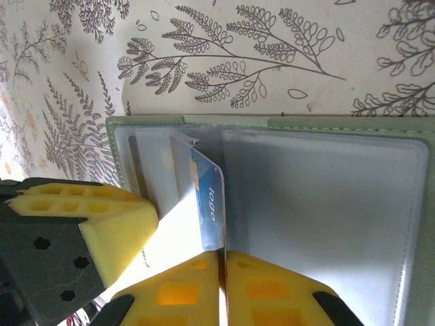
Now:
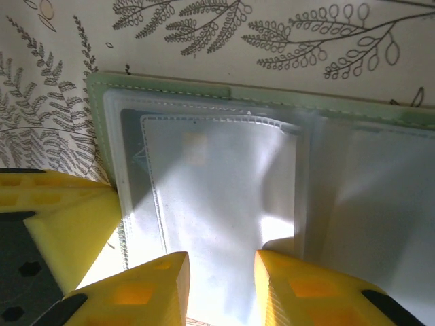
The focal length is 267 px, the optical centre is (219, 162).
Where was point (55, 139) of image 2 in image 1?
[92, 153]
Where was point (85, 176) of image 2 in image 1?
[111, 179]
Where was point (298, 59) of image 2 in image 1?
[215, 95]
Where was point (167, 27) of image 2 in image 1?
[146, 77]
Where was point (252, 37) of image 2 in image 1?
[189, 82]
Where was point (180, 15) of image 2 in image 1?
[151, 69]
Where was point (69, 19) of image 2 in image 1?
[95, 73]
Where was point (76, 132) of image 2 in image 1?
[103, 147]
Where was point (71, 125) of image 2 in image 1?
[100, 142]
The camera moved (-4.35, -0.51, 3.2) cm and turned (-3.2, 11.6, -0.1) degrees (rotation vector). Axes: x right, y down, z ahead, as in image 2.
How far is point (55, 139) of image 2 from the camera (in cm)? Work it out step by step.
Match in image 1: (92, 153)
Lens distortion: small
With the camera's turn undone = (92, 153) rotated by (3.2, -11.6, 0.1) degrees = (17, 135)
Shift in x = 17 - 55 = -38 px
Pixels from centre = 17 - 219 = -202 px
Depth = (focal length × move right - pixels from centre × move ahead) / shift = (267 × (-4.35) - (-202) × 3.2) / (-38) = (-1161.45 - (-646.4)) / (-38) = -515.05 / (-38) = 13.6 cm
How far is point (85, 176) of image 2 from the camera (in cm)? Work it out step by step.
Match in image 1: (111, 179)
Lens distortion: small
With the camera's turn undone = (111, 179) rotated by (3.2, -11.6, 0.1) degrees = (42, 165)
Shift in x = 42 - 85 = -43 px
Pixels from centre = 42 - 219 = -177 px
Depth = (focal length × move right - pixels from centre × move ahead) / shift = (267 × (-4.35) - (-177) × 3.2) / (-43) = (-1161.45 - (-566.4)) / (-43) = -595.05 / (-43) = 13.8 cm
